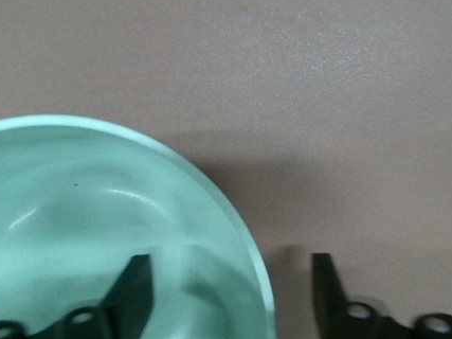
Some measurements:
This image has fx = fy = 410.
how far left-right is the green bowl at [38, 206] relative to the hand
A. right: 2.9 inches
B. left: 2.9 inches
B
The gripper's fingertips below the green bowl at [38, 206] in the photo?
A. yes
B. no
A
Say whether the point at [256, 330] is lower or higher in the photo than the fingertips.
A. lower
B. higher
A
